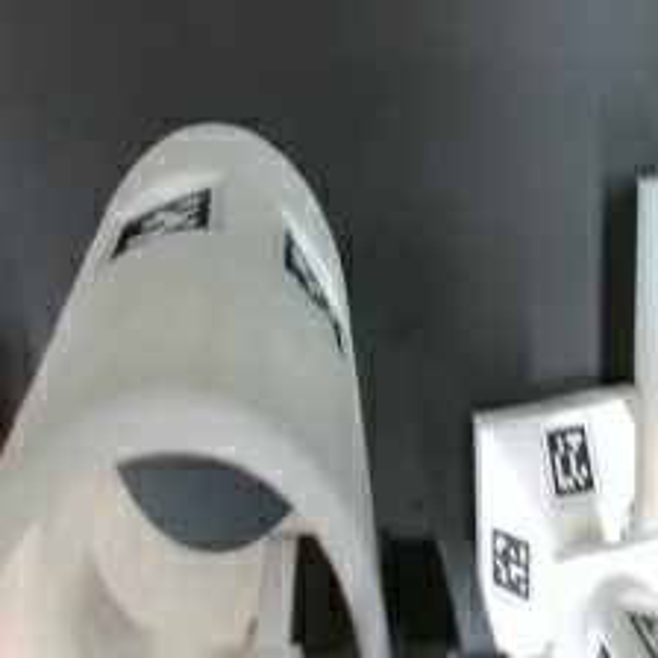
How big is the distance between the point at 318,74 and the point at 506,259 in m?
0.112

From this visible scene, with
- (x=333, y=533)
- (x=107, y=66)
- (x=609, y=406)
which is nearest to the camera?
(x=333, y=533)

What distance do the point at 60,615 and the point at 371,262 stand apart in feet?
0.581

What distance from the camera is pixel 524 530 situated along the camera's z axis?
0.245 meters

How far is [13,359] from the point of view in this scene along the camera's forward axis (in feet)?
0.805

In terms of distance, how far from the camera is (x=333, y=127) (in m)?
0.232

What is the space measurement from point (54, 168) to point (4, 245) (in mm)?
36

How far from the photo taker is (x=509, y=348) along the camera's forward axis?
25.2 centimetres

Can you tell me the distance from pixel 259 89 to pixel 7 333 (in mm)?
151

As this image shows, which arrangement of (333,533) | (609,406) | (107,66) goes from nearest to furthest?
(333,533)
(107,66)
(609,406)

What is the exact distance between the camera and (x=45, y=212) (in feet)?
0.769

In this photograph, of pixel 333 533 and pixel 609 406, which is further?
pixel 609 406

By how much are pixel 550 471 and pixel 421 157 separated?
114mm

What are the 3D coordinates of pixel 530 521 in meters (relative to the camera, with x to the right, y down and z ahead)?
(0.102, 0.058, 0.243)

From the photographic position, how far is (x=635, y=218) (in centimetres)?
24.3

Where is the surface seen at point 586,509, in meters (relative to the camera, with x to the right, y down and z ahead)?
(0.128, 0.053, 0.237)

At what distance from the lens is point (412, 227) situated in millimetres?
241

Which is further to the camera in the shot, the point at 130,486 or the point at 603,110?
the point at 130,486

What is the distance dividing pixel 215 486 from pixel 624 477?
8.62 inches

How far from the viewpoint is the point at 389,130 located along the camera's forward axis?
233mm

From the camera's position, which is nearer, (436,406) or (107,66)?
(107,66)

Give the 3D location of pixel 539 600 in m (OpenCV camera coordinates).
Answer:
(0.109, 0.083, 0.247)

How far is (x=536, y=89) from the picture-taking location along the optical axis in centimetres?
23.2
